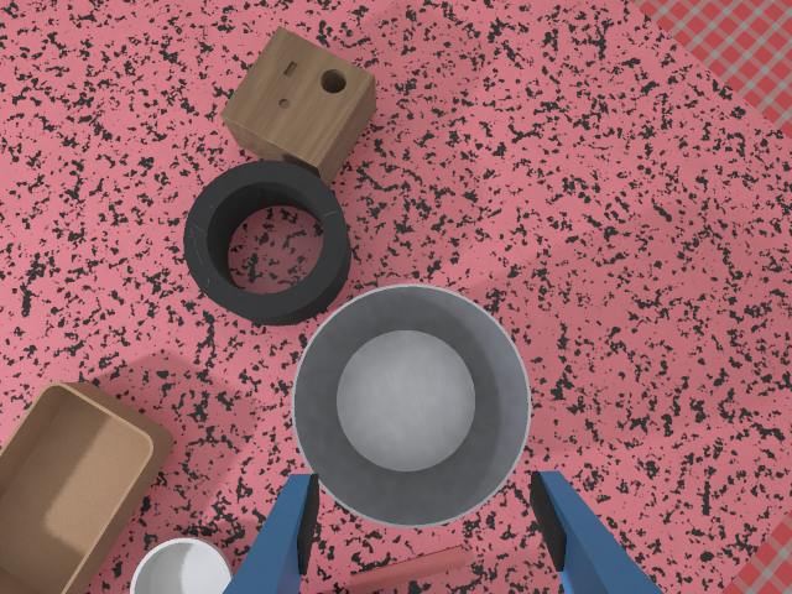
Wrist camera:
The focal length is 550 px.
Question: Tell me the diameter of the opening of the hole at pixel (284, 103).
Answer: Approx. 7mm

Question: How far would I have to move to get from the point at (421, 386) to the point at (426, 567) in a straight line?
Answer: Approx. 119mm

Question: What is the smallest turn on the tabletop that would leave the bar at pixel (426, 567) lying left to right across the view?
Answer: Approx. 14 deg

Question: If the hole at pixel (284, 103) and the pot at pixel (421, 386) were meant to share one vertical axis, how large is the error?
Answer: Approx. 216mm

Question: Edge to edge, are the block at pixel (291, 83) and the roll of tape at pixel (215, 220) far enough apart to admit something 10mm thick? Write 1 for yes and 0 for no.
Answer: 0

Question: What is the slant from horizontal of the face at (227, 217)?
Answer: Approx. 90 deg

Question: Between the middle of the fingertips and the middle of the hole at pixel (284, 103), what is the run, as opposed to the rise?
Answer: Approx. 237mm

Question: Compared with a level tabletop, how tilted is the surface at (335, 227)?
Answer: Approx. 0 deg

